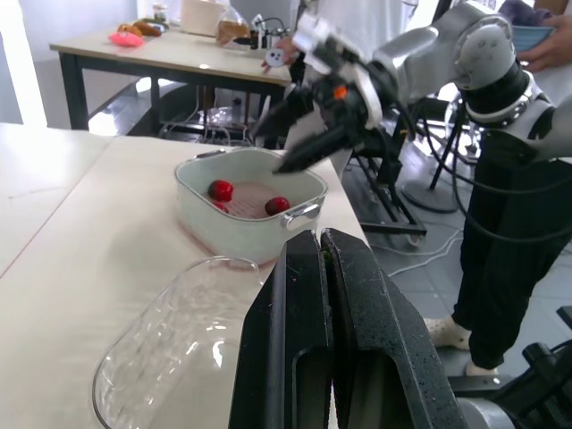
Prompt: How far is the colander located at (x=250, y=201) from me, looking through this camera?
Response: 46.7 centimeters

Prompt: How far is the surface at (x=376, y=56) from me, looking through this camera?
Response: 29.7 centimeters

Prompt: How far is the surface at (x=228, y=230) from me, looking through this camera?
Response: 35.1 centimeters

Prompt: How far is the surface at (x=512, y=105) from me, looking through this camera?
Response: 32.6 centimeters

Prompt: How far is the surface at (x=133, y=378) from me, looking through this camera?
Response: 26.0 centimeters

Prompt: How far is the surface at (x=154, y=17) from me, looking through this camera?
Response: 161.6 centimeters

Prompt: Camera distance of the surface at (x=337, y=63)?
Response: 29.2 centimeters

